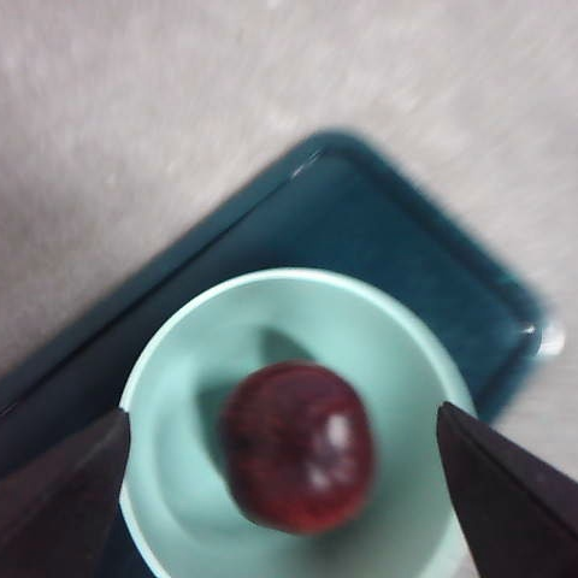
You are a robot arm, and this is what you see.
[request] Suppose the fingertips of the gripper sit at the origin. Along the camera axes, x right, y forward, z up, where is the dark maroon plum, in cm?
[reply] (0.3, 6.2, -2.1)
